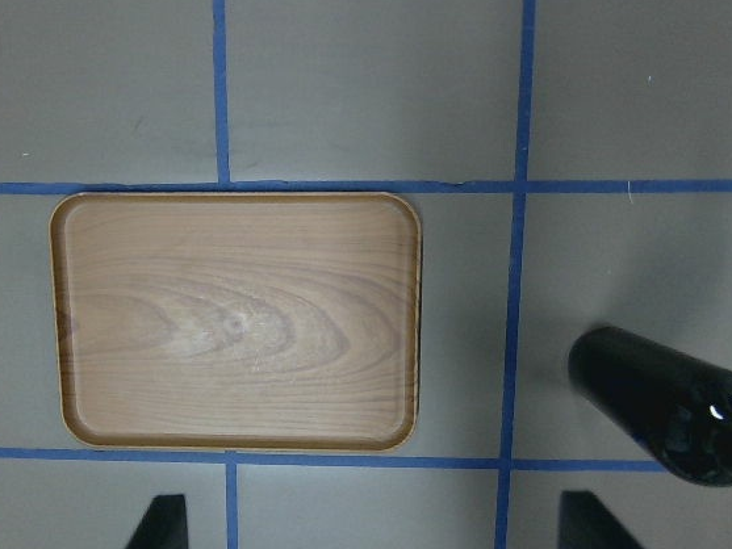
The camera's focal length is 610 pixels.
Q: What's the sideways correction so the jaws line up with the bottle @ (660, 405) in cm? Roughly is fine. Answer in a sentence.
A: The lateral offset of the bottle @ (660, 405) from the gripper fingertips is 20 centimeters to the right.
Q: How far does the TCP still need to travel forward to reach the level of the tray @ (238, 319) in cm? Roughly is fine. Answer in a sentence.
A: Along the tool axis, the tray @ (238, 319) sits beyond the tool tip by 36 centimeters.
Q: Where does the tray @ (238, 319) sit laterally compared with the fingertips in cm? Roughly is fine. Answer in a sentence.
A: Measured left/right from the fingertips, the tray @ (238, 319) sits 8 centimeters to the left.
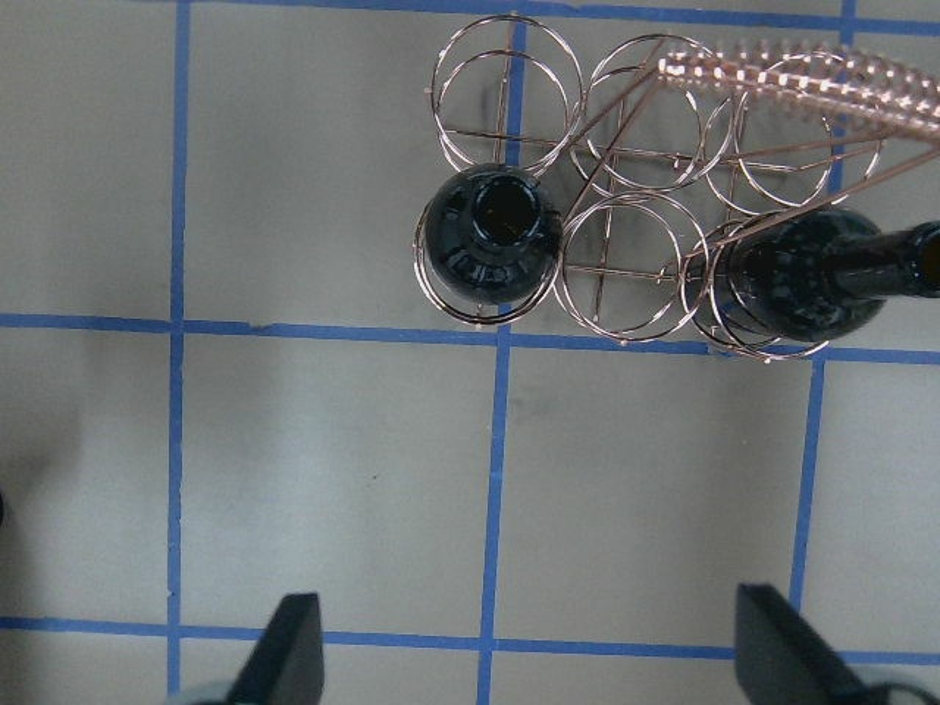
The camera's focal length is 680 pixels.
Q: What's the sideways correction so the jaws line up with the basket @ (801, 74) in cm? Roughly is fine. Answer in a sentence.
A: The lateral offset of the basket @ (801, 74) from the gripper fingertips is 8 centimeters to the right.
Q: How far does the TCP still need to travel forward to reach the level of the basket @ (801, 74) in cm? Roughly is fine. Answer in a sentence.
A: Along the tool axis, the basket @ (801, 74) sits beyond the tool tip by 3 centimeters.
